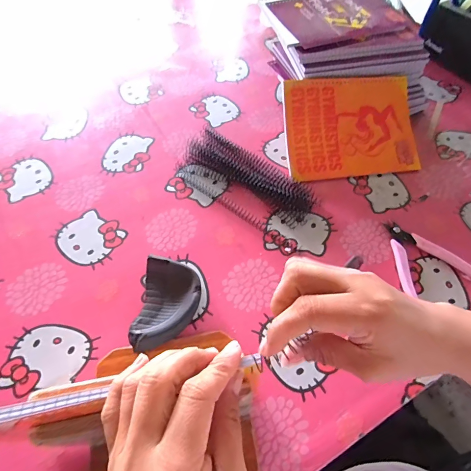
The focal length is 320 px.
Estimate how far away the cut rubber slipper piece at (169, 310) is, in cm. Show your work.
Endpoints: (166, 258), (141, 353)
Physical span ≈ 10.9 cm
Span in the image = √((166 - 141)² + (353 - 258)²) = 98 px
Distance = focal length × physical span / span in the image = 320 × 10.9 / 98 = 35.6 cm
